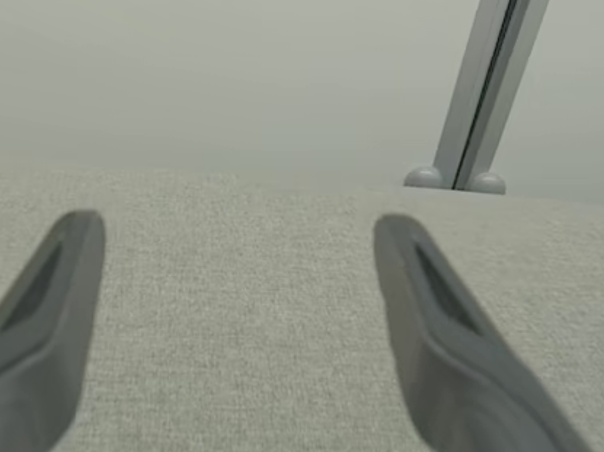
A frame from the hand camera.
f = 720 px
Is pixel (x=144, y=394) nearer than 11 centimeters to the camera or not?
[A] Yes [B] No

[B]

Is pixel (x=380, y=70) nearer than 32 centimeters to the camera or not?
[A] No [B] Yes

[A]

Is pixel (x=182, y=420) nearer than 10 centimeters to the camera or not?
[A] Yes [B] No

[B]

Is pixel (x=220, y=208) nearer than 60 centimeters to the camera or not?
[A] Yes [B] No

[A]

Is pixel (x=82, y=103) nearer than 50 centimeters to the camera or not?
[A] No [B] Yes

[A]

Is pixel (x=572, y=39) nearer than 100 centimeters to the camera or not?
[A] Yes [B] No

[A]

